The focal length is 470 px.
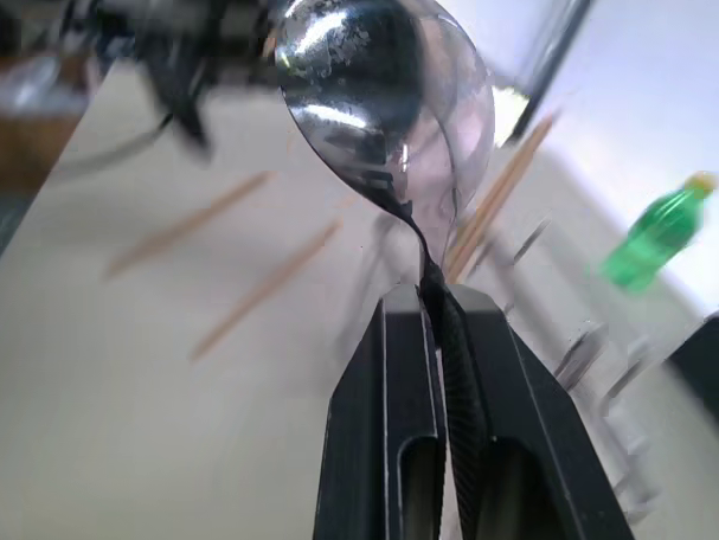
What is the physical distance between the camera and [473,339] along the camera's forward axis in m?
0.072

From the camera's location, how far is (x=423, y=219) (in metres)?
0.101

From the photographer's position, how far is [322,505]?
57 mm

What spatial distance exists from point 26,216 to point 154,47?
27.9cm

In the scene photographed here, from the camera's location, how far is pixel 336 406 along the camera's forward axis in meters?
0.066

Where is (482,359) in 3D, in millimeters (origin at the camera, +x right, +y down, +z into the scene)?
(18, 13, 68)

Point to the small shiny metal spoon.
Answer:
(386,100)

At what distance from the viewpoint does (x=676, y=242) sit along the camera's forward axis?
589 mm

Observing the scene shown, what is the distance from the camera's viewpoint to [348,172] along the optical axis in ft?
0.355

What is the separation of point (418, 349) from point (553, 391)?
0.064ft

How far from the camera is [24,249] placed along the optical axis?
0.409 m

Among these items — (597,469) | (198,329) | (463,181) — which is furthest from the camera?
(198,329)

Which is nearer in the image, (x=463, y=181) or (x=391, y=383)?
(x=391, y=383)

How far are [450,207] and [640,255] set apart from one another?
2.037ft

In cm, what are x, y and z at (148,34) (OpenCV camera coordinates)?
(-11.9, -13.3, 25.9)

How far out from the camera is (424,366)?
0.220 feet

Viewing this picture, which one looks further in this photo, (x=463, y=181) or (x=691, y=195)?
(x=691, y=195)

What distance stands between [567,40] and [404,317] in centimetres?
120.3
